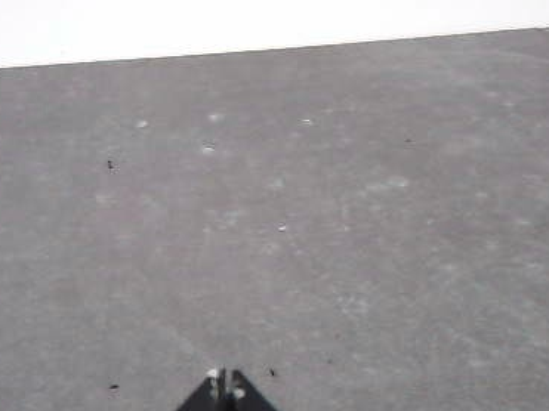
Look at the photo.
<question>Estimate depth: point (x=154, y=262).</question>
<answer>15.3 inches.</answer>
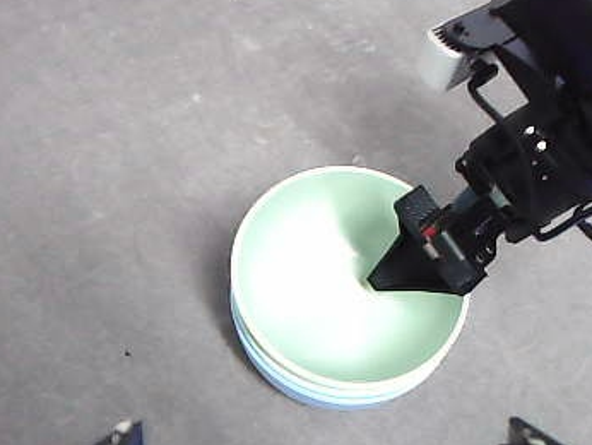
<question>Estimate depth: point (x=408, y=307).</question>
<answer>19.2 inches.</answer>
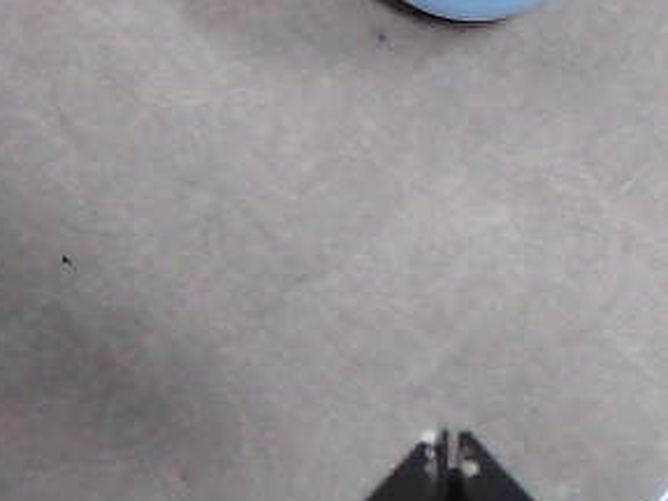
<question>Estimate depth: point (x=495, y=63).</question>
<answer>21.4 inches.</answer>
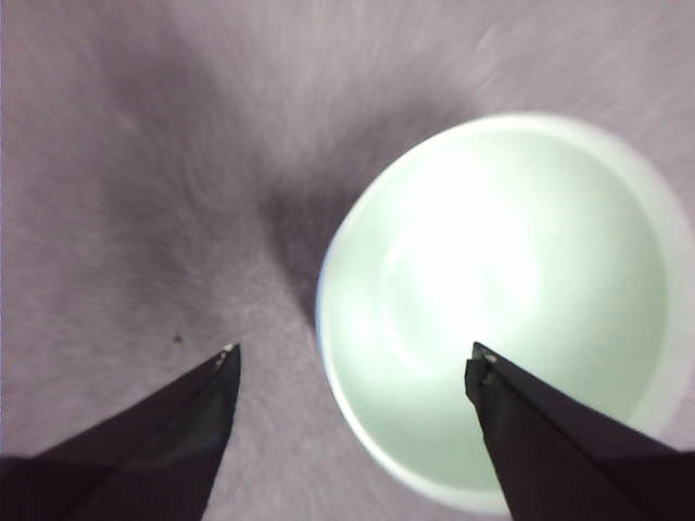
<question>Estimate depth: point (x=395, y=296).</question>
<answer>9.8 inches.</answer>
